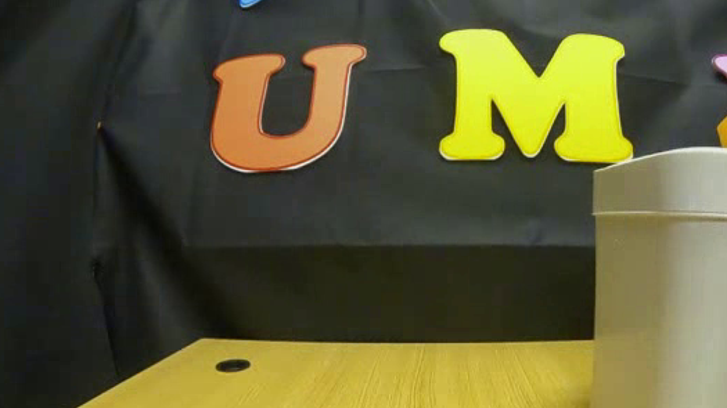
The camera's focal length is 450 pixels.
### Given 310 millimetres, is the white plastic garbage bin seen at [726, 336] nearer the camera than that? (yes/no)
Yes.

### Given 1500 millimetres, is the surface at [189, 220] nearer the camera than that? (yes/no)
Yes.

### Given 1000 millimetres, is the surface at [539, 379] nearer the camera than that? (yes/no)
Yes.

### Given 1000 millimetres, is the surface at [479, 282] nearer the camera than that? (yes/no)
Yes.

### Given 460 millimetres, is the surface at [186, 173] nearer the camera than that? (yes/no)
No.

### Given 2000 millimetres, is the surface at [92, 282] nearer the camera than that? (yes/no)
Yes.

